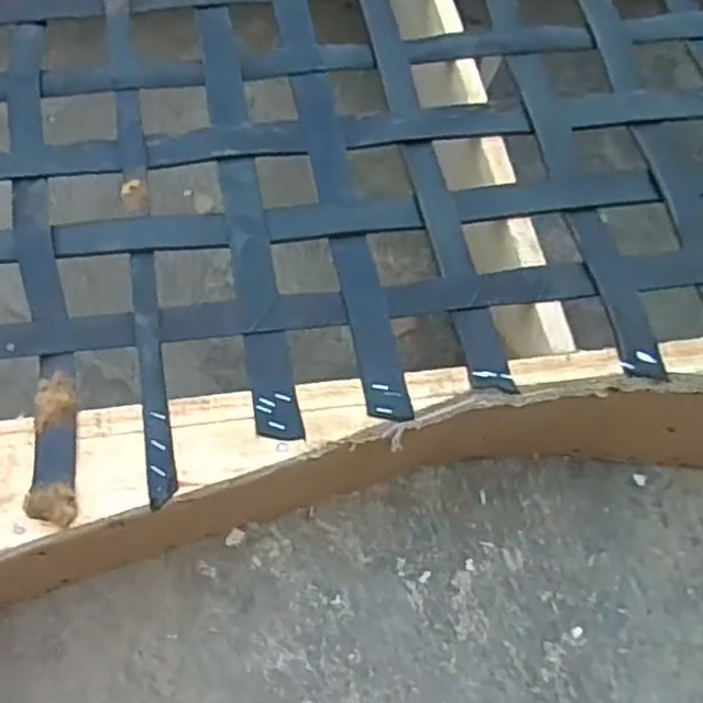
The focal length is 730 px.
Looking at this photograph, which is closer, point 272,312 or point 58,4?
point 272,312

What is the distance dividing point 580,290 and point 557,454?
0.18 m

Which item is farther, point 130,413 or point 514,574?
point 514,574

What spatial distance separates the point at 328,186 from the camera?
54.5 centimetres

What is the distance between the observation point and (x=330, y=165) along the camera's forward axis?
554 millimetres

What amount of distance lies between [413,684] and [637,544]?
222 mm

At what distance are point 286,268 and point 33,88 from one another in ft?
0.87

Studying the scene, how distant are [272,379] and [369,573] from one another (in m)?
0.20

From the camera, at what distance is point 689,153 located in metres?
0.60

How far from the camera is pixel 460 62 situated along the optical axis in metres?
0.62

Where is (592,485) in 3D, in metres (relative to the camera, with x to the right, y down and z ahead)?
(0.196, 0.114, 0.651)

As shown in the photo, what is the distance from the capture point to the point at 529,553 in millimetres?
623

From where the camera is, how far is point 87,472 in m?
0.43

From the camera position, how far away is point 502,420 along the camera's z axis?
651 millimetres

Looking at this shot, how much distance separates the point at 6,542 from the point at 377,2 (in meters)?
0.51

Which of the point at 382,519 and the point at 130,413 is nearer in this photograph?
the point at 130,413

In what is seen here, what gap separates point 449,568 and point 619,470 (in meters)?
0.17

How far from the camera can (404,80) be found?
589 mm

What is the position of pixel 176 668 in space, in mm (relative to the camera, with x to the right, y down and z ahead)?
(-134, 240, 530)

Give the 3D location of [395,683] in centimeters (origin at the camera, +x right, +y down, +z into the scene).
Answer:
(3.0, 25.3, 55.9)

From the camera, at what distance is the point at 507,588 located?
1.992 feet
